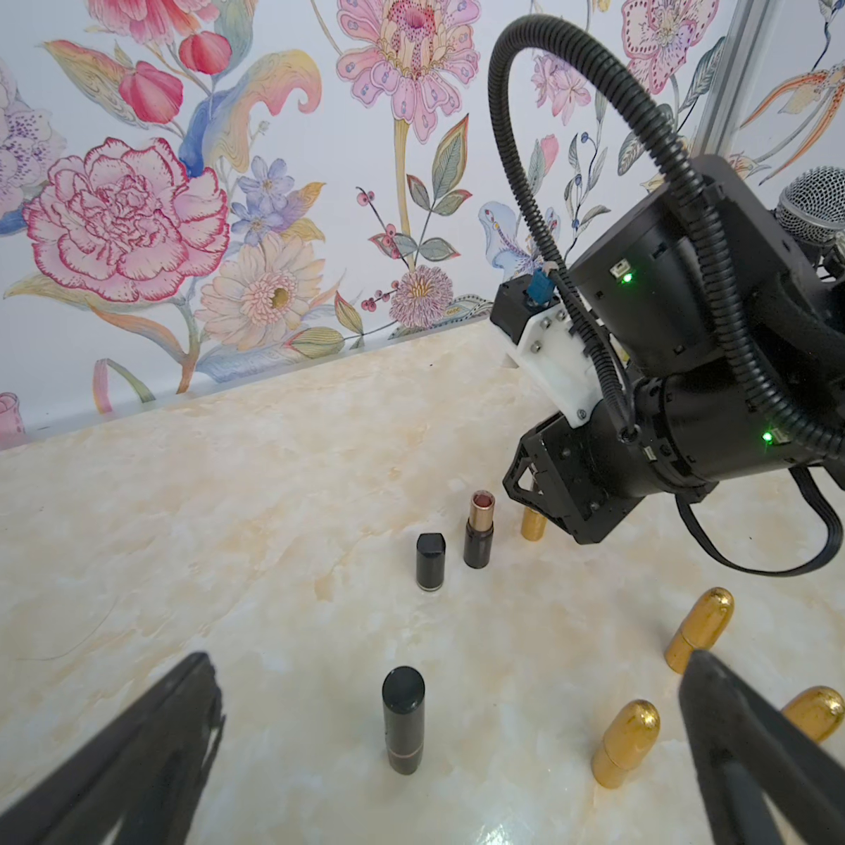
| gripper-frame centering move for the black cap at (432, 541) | left: 1.3 centimeters; down: 13.5 centimeters |
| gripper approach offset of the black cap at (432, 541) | 19.2 centimeters |
